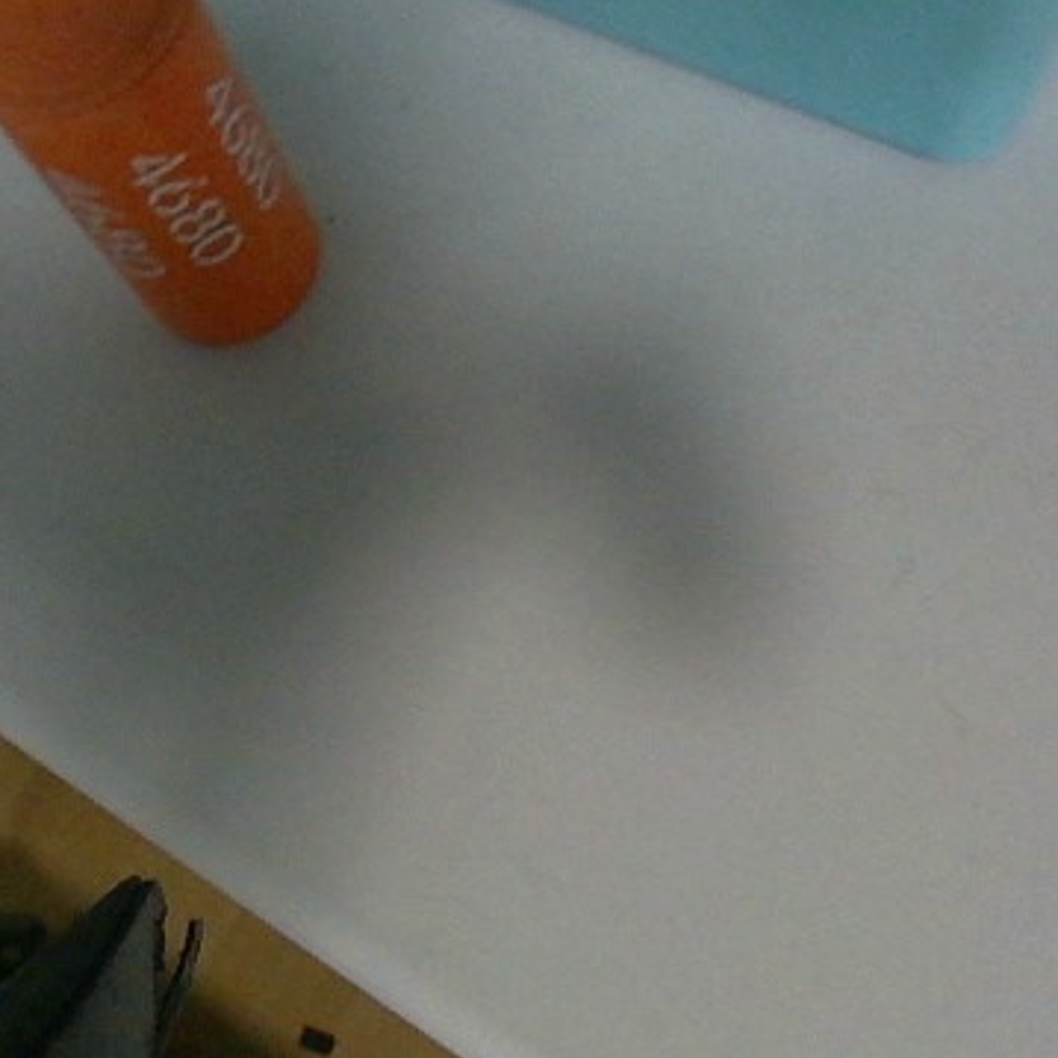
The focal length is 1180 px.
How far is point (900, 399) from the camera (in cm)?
24.7
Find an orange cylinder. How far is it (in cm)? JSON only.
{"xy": [86, 42], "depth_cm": 20.7}
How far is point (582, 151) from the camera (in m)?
0.279
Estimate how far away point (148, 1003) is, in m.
0.093
